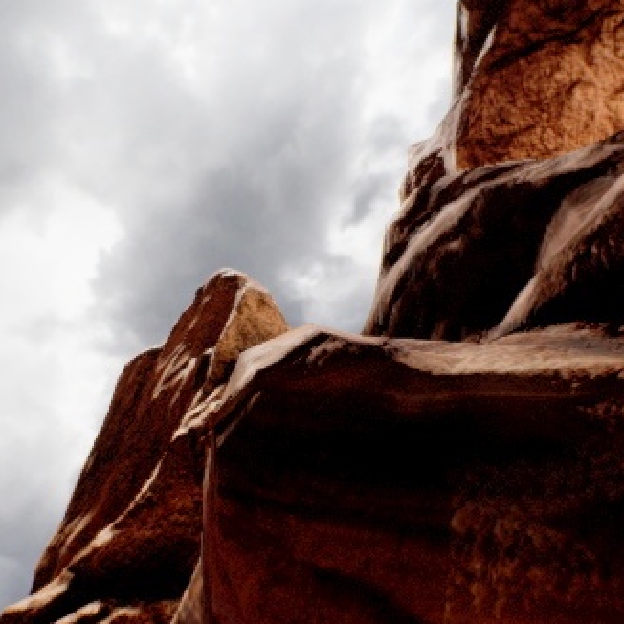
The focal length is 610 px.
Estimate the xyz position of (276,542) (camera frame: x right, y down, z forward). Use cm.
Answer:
(-23, 148, 384)

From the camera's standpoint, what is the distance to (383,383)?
4133 mm

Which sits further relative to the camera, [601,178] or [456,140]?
[456,140]

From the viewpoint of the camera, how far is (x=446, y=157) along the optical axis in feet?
100

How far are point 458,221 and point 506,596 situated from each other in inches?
238

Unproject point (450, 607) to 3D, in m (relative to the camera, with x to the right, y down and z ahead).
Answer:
(0.66, 1.42, 2.90)

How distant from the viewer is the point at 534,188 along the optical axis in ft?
24.0

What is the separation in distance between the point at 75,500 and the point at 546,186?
22.8m

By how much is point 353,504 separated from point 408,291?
197 inches

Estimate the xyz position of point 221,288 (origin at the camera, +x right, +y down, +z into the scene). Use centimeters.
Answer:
(-371, -91, 2462)

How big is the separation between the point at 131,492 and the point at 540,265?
18974 mm

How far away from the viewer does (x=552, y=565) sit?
9.27ft

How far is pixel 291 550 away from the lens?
3683mm

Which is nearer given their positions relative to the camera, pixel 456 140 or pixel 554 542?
pixel 554 542

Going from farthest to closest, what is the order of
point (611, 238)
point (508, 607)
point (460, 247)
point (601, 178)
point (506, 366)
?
1. point (460, 247)
2. point (601, 178)
3. point (611, 238)
4. point (506, 366)
5. point (508, 607)

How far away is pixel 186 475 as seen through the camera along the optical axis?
16.6 meters

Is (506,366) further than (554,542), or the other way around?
(506,366)

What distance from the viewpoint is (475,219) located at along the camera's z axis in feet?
25.7

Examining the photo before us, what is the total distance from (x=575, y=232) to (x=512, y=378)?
9.65ft

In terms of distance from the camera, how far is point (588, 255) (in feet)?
17.7

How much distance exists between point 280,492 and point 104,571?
14.0 metres

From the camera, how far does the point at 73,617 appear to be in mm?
14341

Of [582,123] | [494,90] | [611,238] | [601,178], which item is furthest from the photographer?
[494,90]
